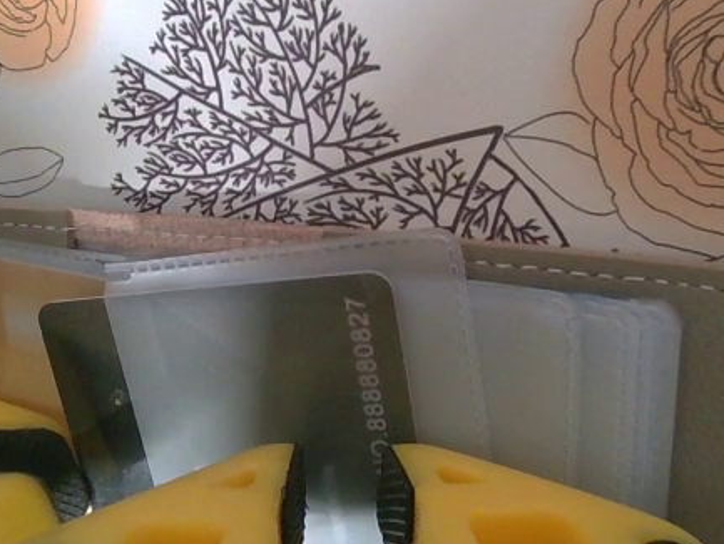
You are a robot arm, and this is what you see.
- Need depth of point 253,270 from the camera. Use centimetres. Just the number.
= 9.2
- Guess how far point 490,283 is from the lens. Use centimetres. Just the number.
= 8.6
- Say the depth of point 224,42. Use centimetres. Just the number.
= 9.0
- Tell me the distance between point 84,168 and point 253,270. Use centimetres. Just the number.
= 3.7
- How much farther off is point 84,168 than point 599,347 (centimetres)? Just the number.
= 2.2
- How far from the camera would you say point 646,464 is (centimetres)? Just the number.
= 8.6
